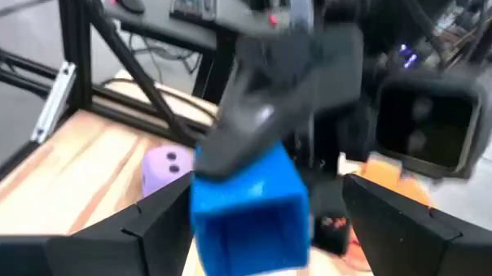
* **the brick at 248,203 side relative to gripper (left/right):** left
